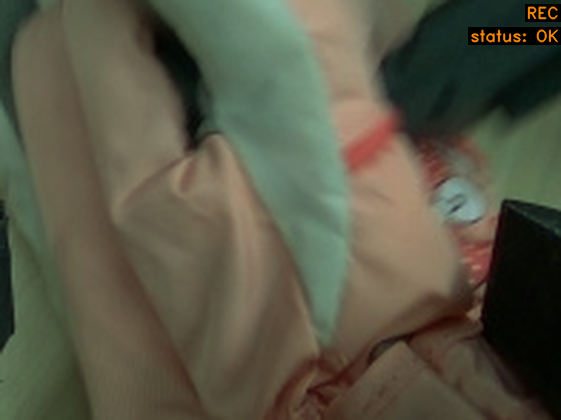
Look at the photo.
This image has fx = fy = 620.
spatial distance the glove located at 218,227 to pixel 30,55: 6.9 cm
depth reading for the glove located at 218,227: 8.8 cm
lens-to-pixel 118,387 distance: 10.1 cm
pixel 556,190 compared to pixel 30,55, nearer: pixel 30,55
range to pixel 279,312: 9.6 cm
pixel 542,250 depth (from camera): 8.4 cm
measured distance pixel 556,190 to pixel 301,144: 15.5 cm
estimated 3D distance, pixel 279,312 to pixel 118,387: 3.0 cm
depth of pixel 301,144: 9.5 cm
